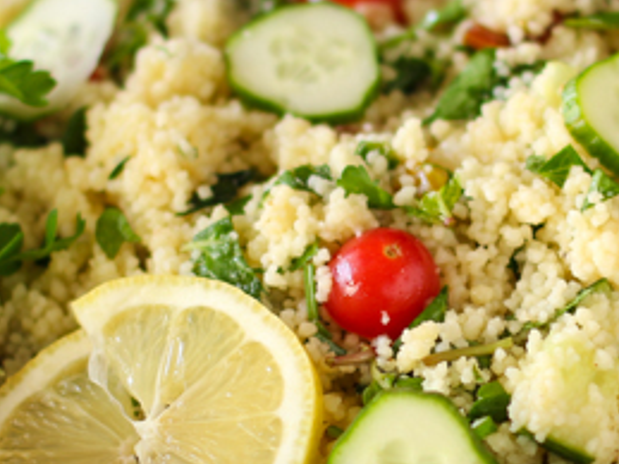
(1) Would you mind estimating how wide the cherry tomato half seen at <381, 283> is?
Solution: 2.0cm
